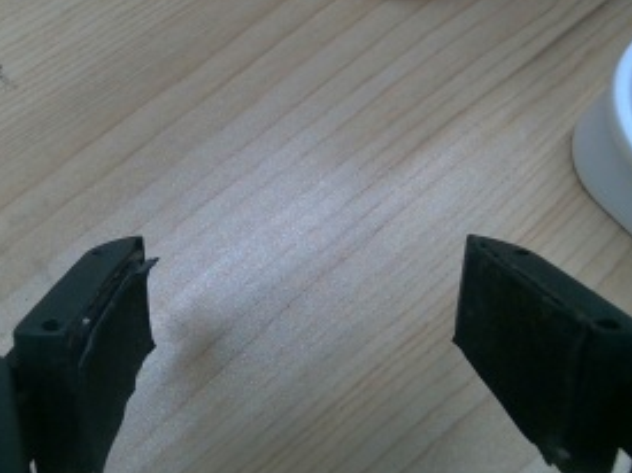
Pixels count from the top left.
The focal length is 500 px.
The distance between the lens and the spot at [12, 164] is 13.8 cm.
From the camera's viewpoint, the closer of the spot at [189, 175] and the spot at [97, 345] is the spot at [97, 345].
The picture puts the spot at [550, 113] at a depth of 15.7 cm.
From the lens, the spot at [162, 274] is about 13.3 cm away.
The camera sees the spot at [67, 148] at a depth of 14.1 cm.
